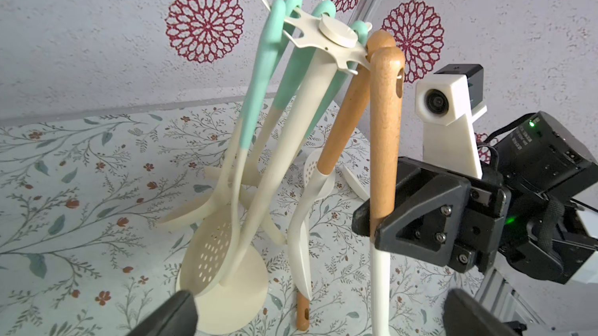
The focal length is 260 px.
Q: what sideways move puts the gripper in line with the wooden handle seen at (389, 61)? Tell me briefly.
A: Close to 3.5 cm right.
Q: Need depth of the wooden handle seen at (389, 61) from the camera. Tell me briefly.
A: Roughly 14.9 cm.
